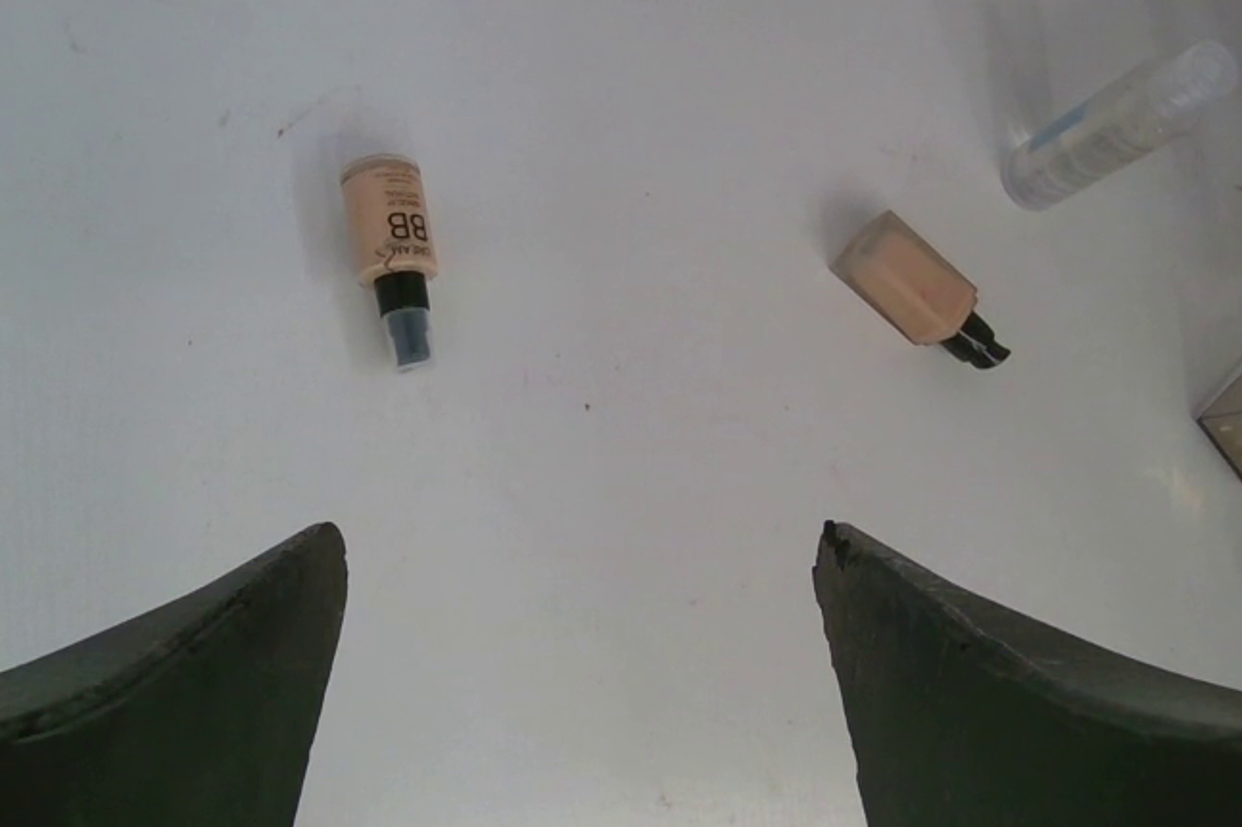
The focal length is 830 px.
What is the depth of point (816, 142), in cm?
45.8
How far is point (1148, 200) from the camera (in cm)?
50.3
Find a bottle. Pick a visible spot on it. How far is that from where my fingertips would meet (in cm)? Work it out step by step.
Where the fingertips would meet: at (579, 540), depth ~ 14.9 cm
Bottle: at (1156, 98), depth ~ 38.9 cm
Forward = object depth - fingertip depth = 38.9 - 14.9 = 24.0 cm
Right of the fingertips ~ 27.3 cm
Down from the fingertips ~ -18.2 cm
Distance = sqrt(forward**2 + right**2 + down**2) = sqrt(24.0**2 + 27.3**2 + (-18.2)**2) = 40.7 cm
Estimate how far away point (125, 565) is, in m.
0.354
